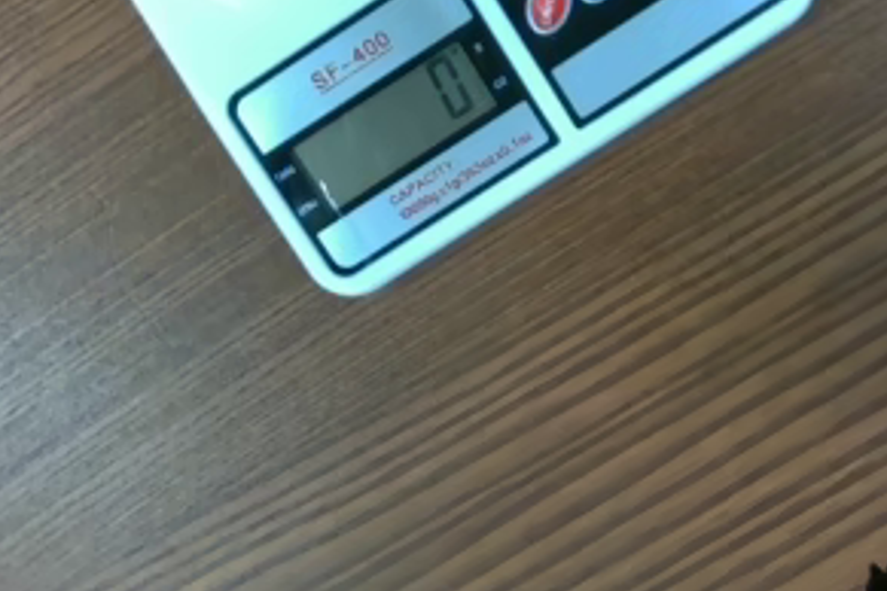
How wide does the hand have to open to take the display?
roughly 19mm
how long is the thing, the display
I'd guess 50mm.
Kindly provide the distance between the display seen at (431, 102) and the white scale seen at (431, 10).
It comes to 23mm.
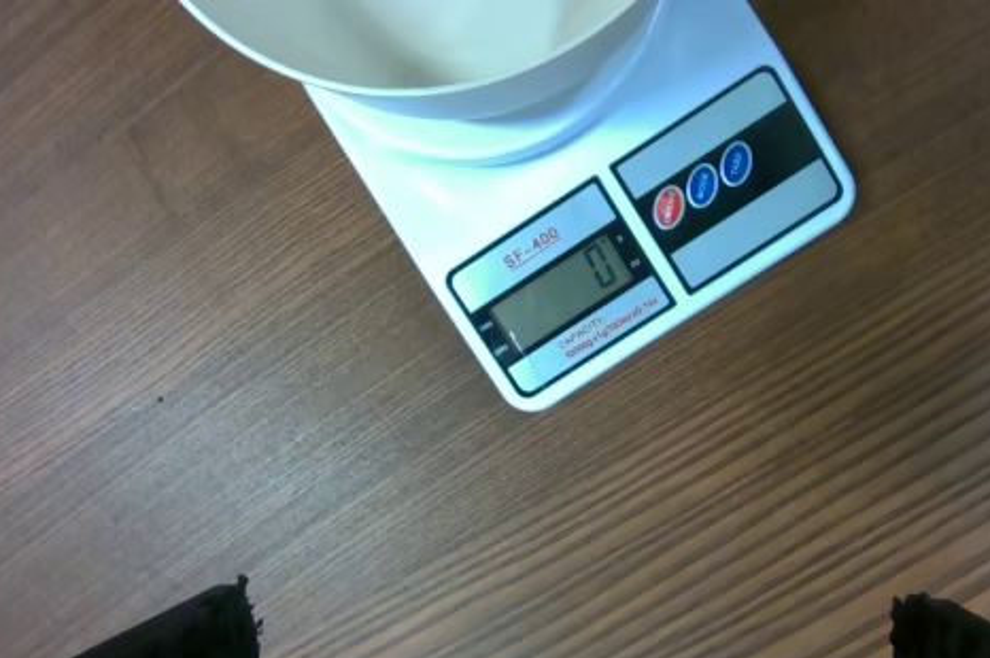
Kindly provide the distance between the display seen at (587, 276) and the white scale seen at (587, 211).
It comes to 24mm.
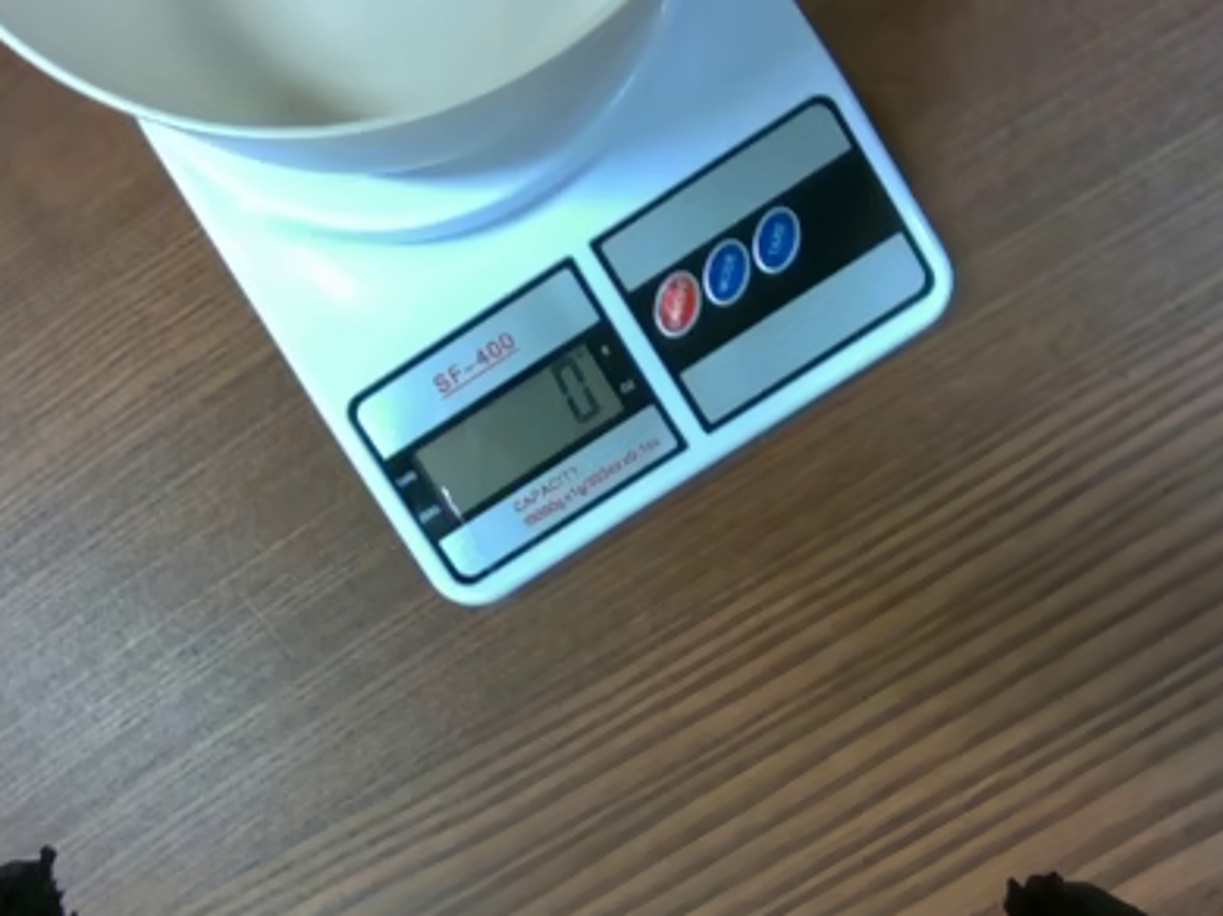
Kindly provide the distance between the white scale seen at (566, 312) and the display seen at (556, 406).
It comes to 23mm.
